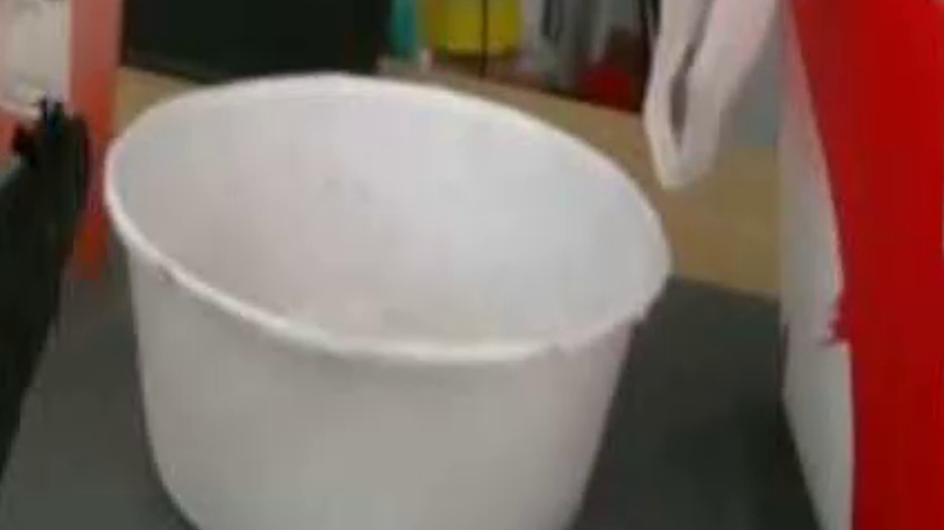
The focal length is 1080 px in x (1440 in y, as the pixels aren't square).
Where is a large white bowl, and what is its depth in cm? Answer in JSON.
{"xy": [392, 281], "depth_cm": 55.2}
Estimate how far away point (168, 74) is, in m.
0.84
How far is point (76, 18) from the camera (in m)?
0.53
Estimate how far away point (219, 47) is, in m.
0.83
